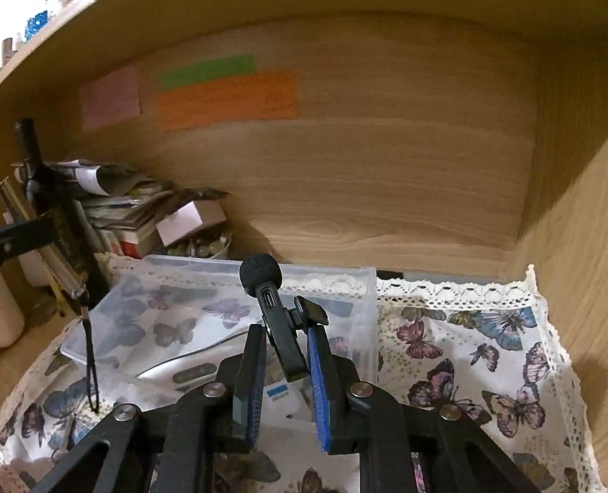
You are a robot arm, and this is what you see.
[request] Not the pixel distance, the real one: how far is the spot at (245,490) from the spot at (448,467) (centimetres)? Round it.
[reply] 18 centimetres
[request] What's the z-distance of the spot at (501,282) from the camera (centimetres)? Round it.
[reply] 31 centimetres
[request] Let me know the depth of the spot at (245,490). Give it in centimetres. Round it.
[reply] 15 centimetres
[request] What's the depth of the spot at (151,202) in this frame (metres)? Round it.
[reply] 0.34 metres
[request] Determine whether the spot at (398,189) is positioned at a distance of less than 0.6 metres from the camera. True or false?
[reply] true
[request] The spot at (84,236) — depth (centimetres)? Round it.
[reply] 32 centimetres
